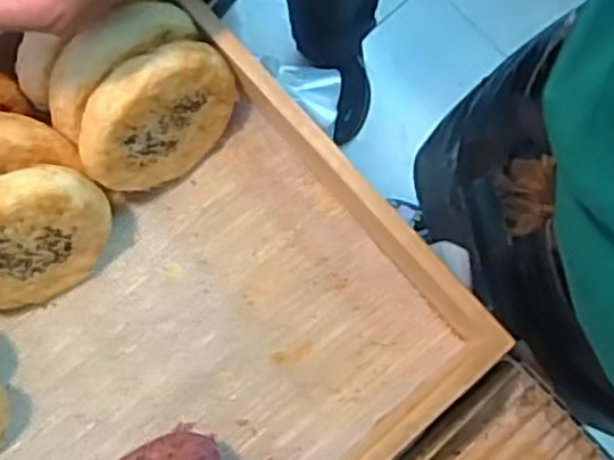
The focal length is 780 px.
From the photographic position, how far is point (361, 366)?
57.9cm

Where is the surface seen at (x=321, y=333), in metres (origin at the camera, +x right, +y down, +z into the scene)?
(0.010, 0.075, 0.580)

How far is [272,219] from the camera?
0.590m

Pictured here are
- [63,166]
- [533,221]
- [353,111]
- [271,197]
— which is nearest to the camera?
[533,221]

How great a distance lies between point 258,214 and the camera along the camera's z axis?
0.592 meters

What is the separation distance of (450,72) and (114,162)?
1042mm

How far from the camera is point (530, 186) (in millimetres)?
462

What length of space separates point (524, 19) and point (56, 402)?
1.187 meters

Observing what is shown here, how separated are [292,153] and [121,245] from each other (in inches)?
5.81

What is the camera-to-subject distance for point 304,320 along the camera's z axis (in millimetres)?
580

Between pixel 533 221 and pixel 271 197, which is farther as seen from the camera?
pixel 271 197

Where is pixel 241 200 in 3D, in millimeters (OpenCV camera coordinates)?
(-50, -22, 594)

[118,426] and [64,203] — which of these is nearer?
[64,203]

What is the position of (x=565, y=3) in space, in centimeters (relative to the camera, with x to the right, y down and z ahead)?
(48.5, -42.4, 146.1)

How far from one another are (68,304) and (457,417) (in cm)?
29.2

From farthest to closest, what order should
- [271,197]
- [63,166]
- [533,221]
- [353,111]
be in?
1. [353,111]
2. [271,197]
3. [63,166]
4. [533,221]

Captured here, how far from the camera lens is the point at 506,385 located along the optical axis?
543mm

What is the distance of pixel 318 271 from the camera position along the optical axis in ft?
1.918

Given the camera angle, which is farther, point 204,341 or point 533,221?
point 204,341

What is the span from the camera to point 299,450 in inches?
22.49

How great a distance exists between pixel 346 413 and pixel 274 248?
0.130 m

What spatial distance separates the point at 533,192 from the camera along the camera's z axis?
18.18 inches

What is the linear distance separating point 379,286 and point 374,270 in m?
0.012
